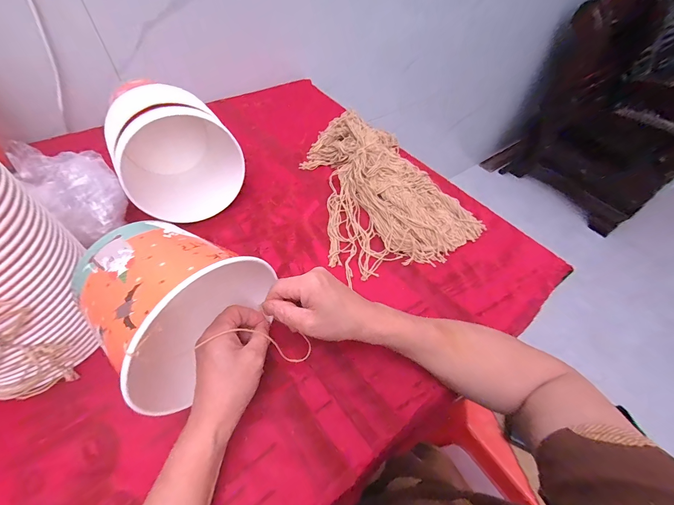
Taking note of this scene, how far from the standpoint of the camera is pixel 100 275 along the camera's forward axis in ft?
0.88

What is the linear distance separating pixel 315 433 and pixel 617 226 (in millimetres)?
2082

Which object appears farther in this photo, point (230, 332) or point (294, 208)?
point (294, 208)

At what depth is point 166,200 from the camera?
0.48 m

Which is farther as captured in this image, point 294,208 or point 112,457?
point 294,208

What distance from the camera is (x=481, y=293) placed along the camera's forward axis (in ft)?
1.42

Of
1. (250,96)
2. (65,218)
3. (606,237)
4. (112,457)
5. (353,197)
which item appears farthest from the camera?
(606,237)

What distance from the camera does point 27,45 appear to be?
52.0cm

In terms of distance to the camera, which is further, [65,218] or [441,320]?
[65,218]

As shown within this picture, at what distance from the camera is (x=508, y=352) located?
0.33 m

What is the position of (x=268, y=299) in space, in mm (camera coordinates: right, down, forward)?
(-75, 52, 331)

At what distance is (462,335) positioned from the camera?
1.090 feet

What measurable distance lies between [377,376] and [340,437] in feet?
0.25

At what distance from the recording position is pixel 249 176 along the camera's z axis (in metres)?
0.56

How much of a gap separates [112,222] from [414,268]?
0.44 metres

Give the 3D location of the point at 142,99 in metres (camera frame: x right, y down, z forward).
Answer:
(-0.286, -0.225, 0.440)

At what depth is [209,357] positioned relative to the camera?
27.9cm

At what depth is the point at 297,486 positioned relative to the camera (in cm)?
28.2

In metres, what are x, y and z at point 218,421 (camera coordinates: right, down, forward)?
(-0.103, 0.147, 0.261)

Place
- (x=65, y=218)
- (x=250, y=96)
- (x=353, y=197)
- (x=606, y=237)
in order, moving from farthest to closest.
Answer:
(x=606, y=237) > (x=250, y=96) > (x=353, y=197) > (x=65, y=218)

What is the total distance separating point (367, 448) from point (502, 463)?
1.575ft

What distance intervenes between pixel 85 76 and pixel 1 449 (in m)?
0.64

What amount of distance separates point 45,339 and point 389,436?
36.2 centimetres
